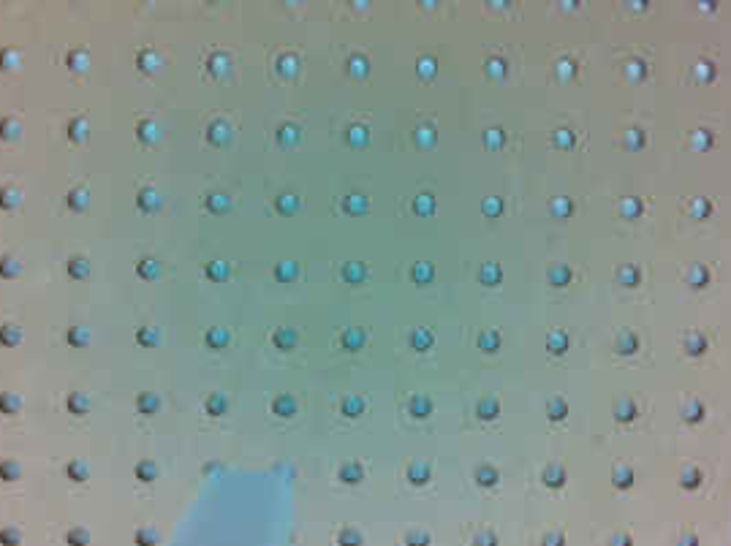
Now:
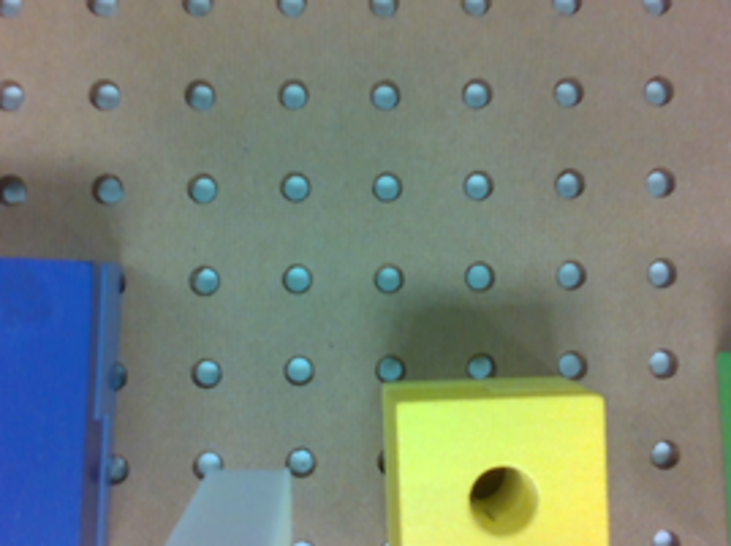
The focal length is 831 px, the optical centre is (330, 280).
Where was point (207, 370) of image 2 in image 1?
out of view
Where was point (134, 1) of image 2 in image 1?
[306, 473]
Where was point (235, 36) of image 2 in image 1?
[377, 499]
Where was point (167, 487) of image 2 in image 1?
out of view
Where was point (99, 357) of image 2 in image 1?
out of view
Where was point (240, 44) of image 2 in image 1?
[381, 505]
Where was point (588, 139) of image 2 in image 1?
out of view
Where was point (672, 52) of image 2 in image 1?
[699, 517]
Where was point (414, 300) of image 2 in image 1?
out of view
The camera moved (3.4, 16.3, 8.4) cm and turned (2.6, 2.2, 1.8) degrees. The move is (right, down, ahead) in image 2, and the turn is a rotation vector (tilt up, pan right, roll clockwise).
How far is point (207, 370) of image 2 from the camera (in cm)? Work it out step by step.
Match in image 1: out of view, so can't triangulate
Estimated depth ~ 23.0 cm
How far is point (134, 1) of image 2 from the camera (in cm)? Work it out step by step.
Match in image 1: (306, 473)
Lens distortion: small
Without the rotation = (306, 473) rotated by (-2.6, -2.2, -1.8) degrees = (280, 515)
Shift in y = 515 - 1 = 514 px
Pixels from centre = 515 - 280 = 235 px
Depth = (focal length * move down - pixels from centre * move ahead) / shift = (831 * 16.3 - 235 * 8.4) / 514 = (13545.3 - 1974) / 514 = 11571.3 / 514 = 22.5 cm
